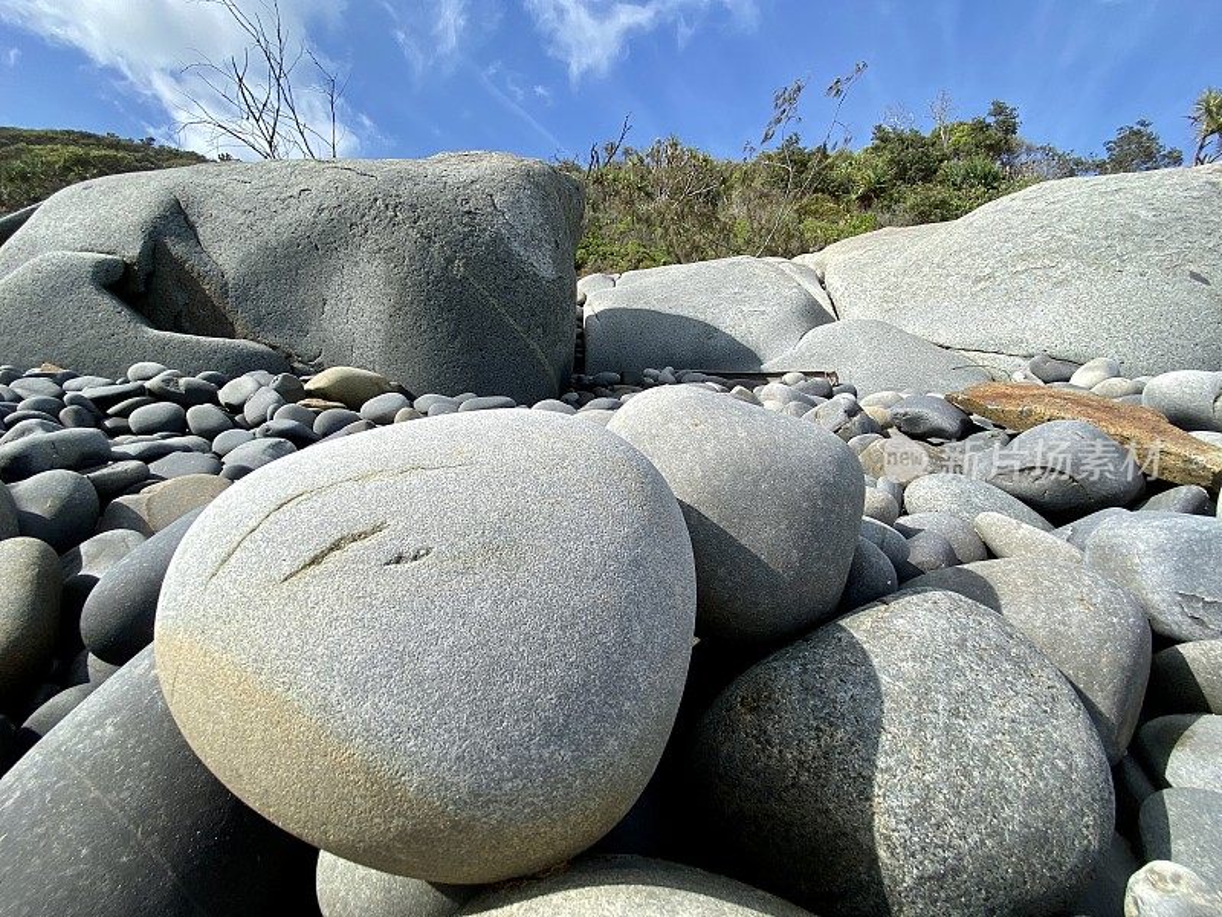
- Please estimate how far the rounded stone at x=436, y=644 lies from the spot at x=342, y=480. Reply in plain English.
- About 7.2 inches, straight-line.
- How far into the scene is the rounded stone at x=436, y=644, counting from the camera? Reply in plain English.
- The depth is 27.8 inches.
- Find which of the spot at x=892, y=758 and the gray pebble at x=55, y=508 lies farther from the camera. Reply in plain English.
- I'd go with the gray pebble at x=55, y=508.
